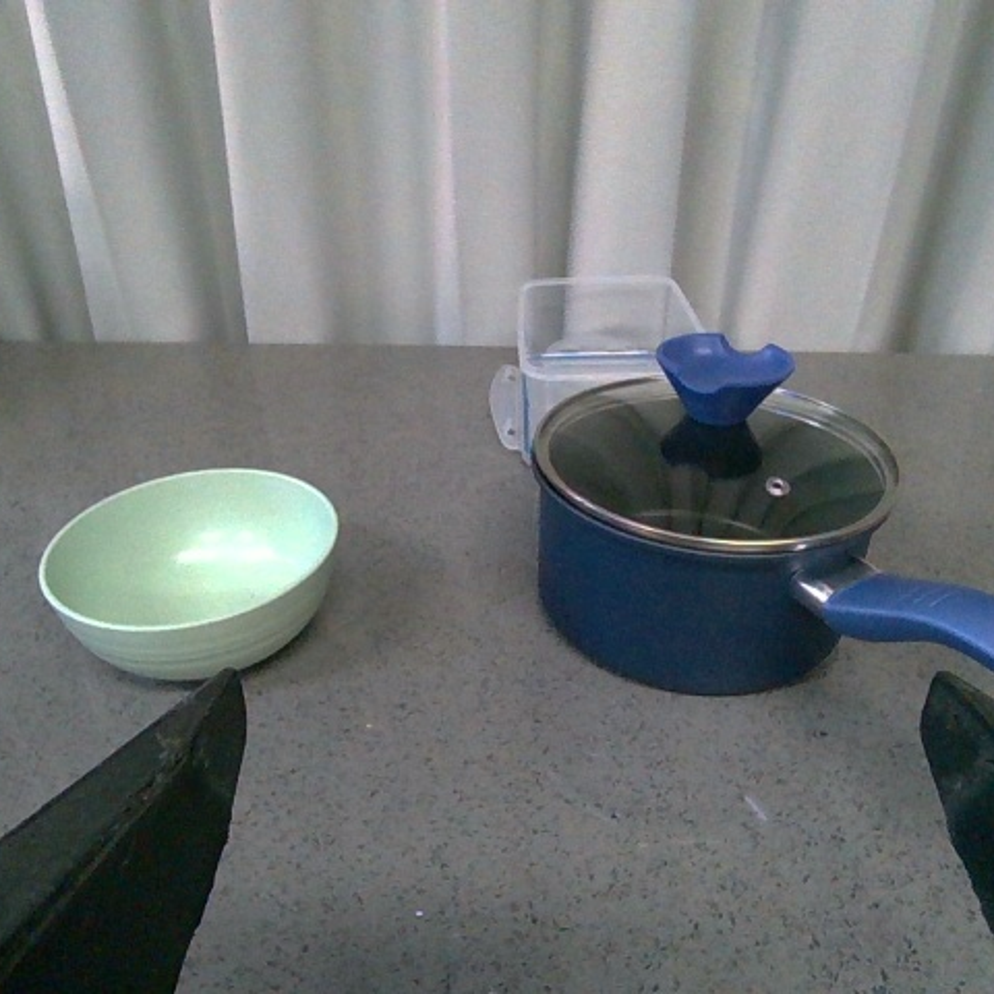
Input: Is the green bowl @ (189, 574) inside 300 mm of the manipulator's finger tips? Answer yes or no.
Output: no
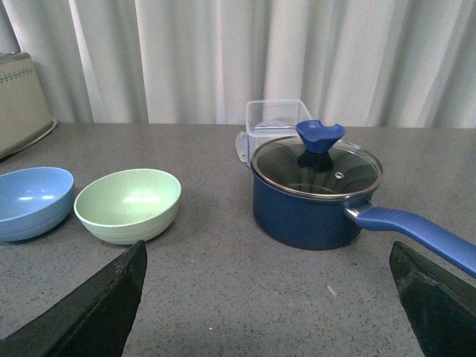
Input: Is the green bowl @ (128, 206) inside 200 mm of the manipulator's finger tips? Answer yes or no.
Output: no
